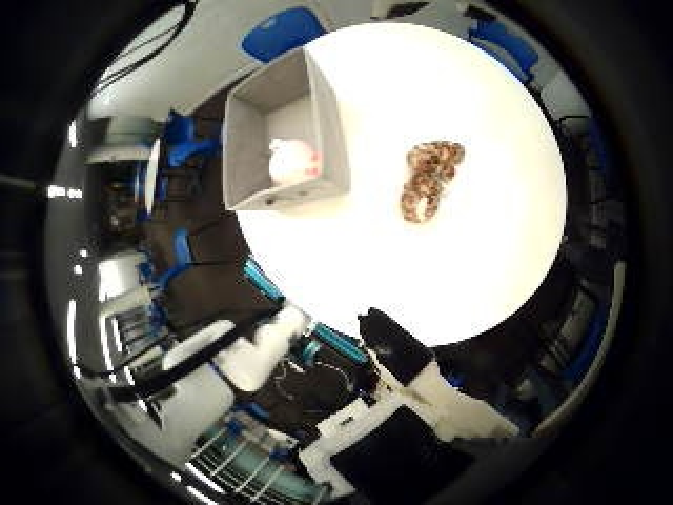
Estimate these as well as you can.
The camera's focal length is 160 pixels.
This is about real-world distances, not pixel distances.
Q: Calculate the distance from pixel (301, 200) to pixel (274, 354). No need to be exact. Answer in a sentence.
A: The straight-line distance between pixel (301, 200) and pixel (274, 354) is 38 centimeters.
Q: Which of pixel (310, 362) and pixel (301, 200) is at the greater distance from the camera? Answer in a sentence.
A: Measured from the camera, the farther of pixel (310, 362) and pixel (301, 200) is pixel (310, 362).
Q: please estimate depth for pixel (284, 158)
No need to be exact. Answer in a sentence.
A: The z-distance from the camera to pixel (284, 158) is 29 centimeters.
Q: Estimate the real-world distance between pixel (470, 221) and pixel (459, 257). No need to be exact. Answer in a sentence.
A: Measured point to point, pixel (470, 221) and pixel (459, 257) are 8 centimeters apart.
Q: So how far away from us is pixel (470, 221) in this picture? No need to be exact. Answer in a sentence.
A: The z-distance from the camera to pixel (470, 221) is 27 centimeters.
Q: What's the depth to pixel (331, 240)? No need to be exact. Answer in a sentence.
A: The image puts pixel (331, 240) at a depth of 40 centimeters.
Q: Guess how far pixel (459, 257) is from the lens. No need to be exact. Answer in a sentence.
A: The estimated depth of pixel (459, 257) from the camera is 29 centimeters.
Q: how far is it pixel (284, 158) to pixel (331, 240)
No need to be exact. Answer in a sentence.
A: The straight-line distance between pixel (284, 158) and pixel (331, 240) is 22 centimeters.
